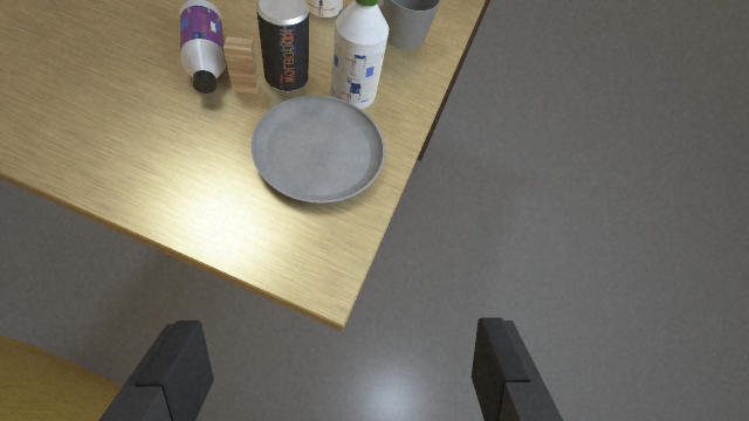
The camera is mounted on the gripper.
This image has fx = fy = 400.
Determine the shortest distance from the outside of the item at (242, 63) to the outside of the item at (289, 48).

1.1 cm.

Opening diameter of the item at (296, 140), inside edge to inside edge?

17.3 cm.

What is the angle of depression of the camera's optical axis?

60 degrees.

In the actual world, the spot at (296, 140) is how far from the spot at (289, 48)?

12.1 cm.

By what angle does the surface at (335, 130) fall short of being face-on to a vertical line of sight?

0 degrees.

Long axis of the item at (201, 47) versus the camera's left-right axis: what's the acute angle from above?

77 degrees.

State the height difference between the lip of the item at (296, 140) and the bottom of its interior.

1.4 cm.

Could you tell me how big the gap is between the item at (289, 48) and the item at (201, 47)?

5.2 cm.

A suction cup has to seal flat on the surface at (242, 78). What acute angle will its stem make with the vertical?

90 degrees.

